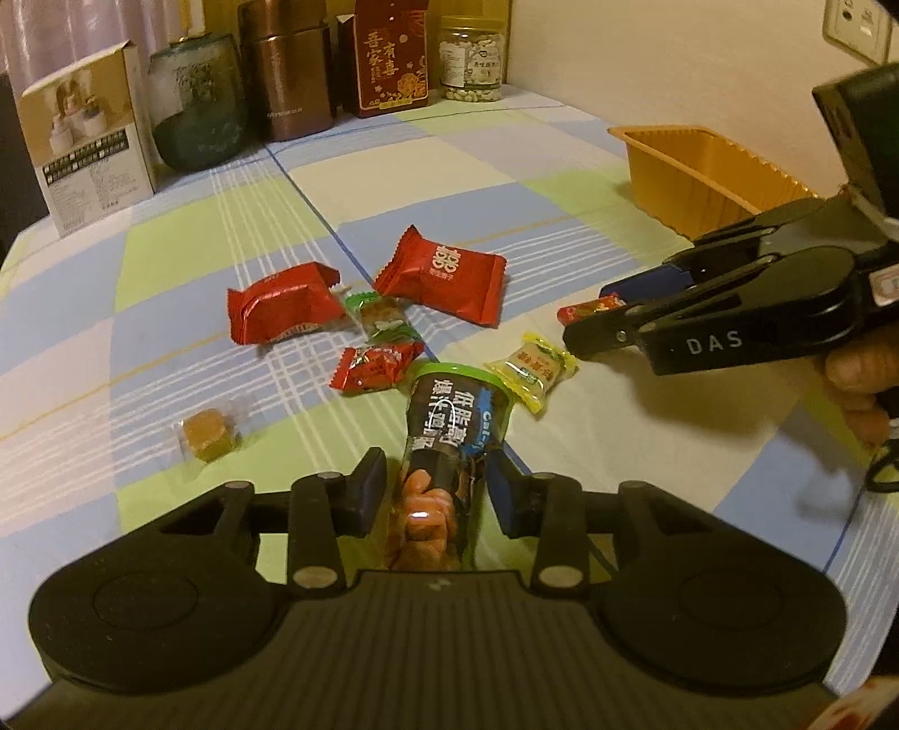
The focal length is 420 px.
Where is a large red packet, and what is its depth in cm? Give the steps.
Position in the image: (460, 282)
Edges: (392, 259), (501, 292)
Span in pixels = sqrt((501 - 392)**2 + (292 - 259)**2) = 114 px
Physical span ~ 6.3 cm
Depth = focal length * physical span / span in pixels = 420 * 6.3 / 114 = 23.2 cm
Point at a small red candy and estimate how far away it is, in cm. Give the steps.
Position in the image: (366, 368)
Edges: (374, 345), (380, 390)
Span in pixels = sqrt((380 - 374)**2 + (390 - 345)**2) = 45 px
Physical span ~ 2.1 cm
Depth = focal length * physical span / span in pixels = 420 * 2.1 / 45 = 19.6 cm
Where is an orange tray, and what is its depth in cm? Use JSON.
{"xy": [694, 178], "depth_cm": 24.6}
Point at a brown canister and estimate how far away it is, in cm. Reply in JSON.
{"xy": [285, 36], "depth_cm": 35.5}
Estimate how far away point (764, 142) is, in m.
0.33
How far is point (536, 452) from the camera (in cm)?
17.5
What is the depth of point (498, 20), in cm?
46.6
